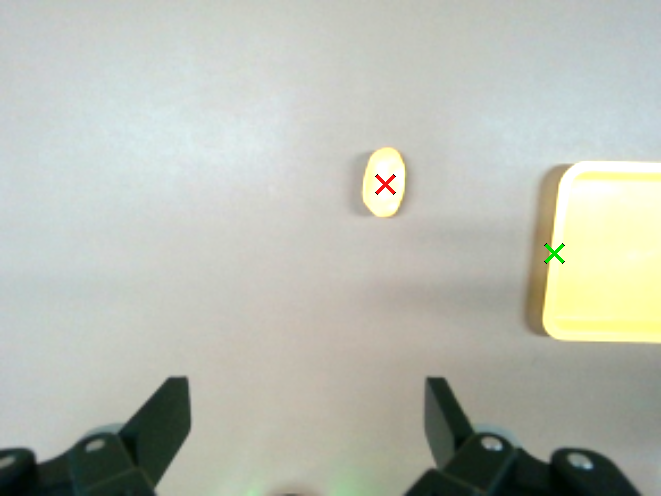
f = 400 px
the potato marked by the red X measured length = 9.4 centimeters
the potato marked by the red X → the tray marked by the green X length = 27.3 centimeters
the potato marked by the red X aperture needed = 5.6 centimeters
